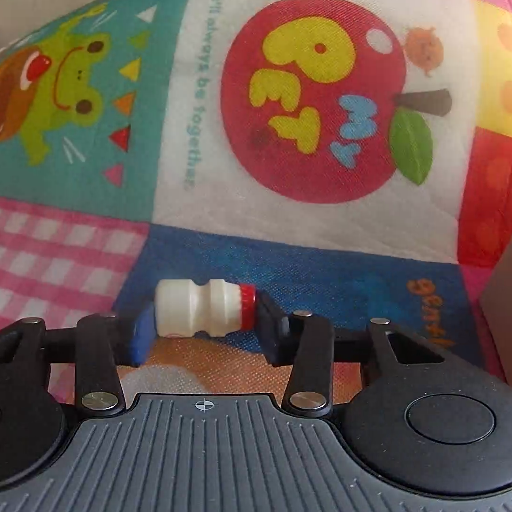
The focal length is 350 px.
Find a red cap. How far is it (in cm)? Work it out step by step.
Pixel: (247, 289)
Opposite edges: (247, 284), (248, 329)
Apparent span = √((248 − 247)² + (329 − 284)²) = 45 px
Actual span ≈ 1.9 cm
Distance = focal length × actual span / apparent span = 350 × 1.9 / 45 = 14.8 cm
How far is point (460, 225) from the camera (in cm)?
18.5
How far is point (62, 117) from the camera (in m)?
0.227
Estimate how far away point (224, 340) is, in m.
0.156
